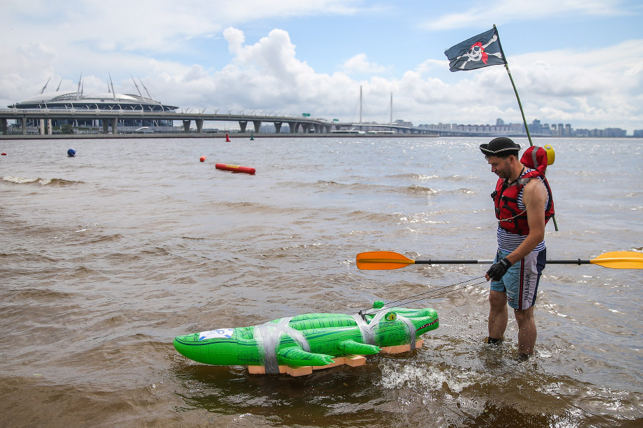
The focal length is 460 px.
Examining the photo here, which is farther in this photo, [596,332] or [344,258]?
[344,258]

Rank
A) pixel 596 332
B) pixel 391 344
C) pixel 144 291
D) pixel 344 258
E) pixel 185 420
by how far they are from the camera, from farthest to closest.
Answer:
pixel 344 258 → pixel 144 291 → pixel 596 332 → pixel 391 344 → pixel 185 420

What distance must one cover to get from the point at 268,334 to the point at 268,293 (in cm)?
249

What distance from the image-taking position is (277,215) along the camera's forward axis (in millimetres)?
13313

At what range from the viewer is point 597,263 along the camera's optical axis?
502cm

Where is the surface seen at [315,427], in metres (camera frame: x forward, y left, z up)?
(3.72, 0.05, -1.72)

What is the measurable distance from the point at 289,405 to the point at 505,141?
121 inches

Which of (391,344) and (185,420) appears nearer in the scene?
(185,420)

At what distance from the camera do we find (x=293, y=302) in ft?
21.3

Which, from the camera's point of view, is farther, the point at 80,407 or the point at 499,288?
the point at 499,288

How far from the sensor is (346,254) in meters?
9.03

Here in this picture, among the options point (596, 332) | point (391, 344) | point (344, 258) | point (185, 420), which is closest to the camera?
point (185, 420)

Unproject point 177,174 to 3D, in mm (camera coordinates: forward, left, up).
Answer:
(26215, 8155, 2225)

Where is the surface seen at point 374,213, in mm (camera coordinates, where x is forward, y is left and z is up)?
(13558, -1560, 7)

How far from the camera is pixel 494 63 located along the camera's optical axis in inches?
223

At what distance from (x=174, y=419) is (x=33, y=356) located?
204cm

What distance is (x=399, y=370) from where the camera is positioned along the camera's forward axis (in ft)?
15.2

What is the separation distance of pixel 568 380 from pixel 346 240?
603 cm

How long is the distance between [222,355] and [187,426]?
0.70 metres

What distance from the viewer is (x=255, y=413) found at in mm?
3890

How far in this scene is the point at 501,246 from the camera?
466 centimetres

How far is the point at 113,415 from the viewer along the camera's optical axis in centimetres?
384

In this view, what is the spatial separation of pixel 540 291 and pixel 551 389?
9.51 feet
